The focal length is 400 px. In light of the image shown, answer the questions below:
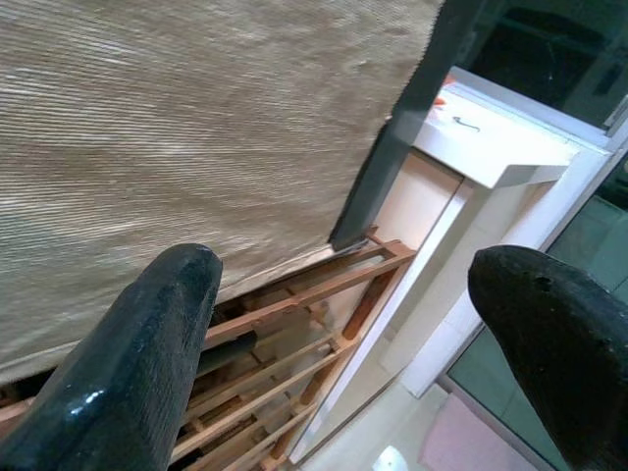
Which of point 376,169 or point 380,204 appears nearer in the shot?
point 376,169

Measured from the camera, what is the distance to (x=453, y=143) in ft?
1.642

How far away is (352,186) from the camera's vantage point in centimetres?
36.0

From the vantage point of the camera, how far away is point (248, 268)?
29.7 centimetres

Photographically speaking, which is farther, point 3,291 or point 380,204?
point 380,204

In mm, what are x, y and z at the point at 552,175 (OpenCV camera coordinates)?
(485, -116, 797)

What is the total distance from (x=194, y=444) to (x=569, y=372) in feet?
1.407

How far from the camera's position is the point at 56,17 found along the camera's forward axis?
13.0 centimetres

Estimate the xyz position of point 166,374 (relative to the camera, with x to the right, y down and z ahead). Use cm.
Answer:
(-2.5, 2.4, 6.8)

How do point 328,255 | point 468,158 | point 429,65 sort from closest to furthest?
point 429,65 → point 328,255 → point 468,158

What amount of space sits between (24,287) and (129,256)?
4.6 centimetres

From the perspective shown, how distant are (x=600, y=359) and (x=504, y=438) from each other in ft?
4.243

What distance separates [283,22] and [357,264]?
0.339 metres

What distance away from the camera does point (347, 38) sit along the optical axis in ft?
0.769

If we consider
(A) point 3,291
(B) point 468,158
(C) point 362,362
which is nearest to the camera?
(A) point 3,291

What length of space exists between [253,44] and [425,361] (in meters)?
1.044

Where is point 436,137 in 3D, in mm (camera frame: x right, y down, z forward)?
(159, -122, 512)

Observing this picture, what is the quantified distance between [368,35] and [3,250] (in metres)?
0.224

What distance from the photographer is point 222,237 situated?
253 mm

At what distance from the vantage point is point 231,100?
0.197 meters

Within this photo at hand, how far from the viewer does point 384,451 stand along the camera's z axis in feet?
3.108

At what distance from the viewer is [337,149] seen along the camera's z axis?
298mm

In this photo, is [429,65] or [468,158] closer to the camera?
[429,65]
